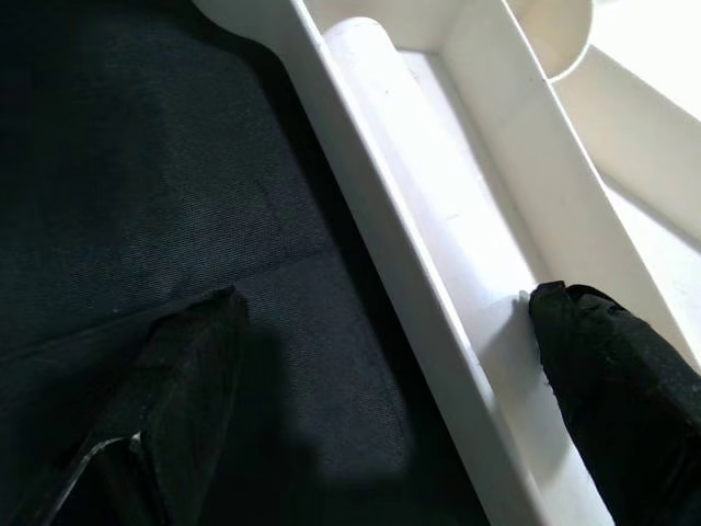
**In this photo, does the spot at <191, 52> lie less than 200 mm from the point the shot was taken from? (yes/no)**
yes

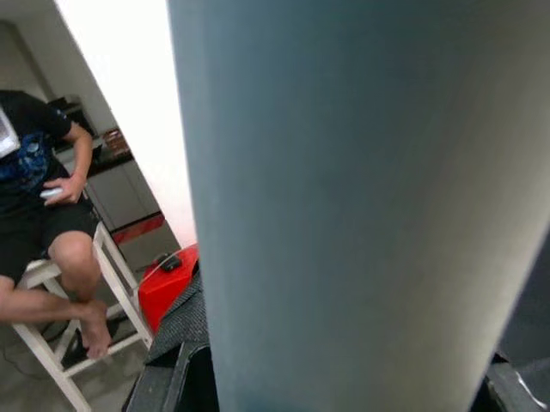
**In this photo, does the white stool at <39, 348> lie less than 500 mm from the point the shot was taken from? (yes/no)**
no

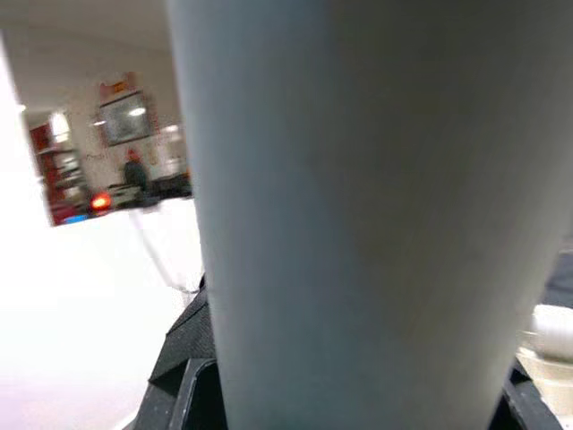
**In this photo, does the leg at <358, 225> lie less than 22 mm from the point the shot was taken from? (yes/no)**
no

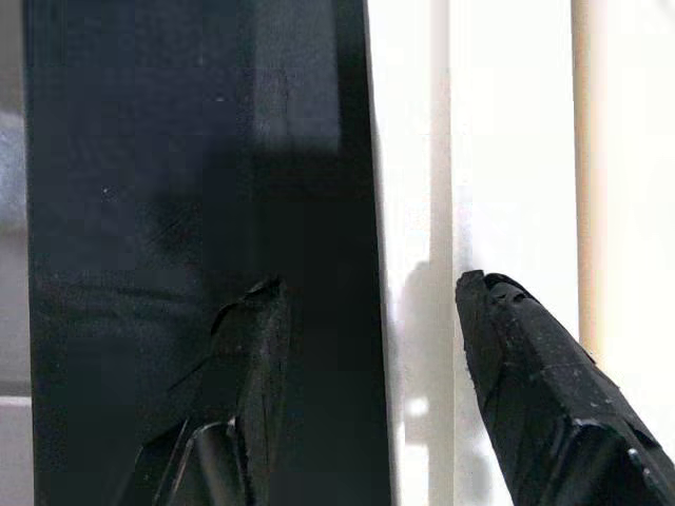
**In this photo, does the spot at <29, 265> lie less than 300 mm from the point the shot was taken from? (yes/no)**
yes

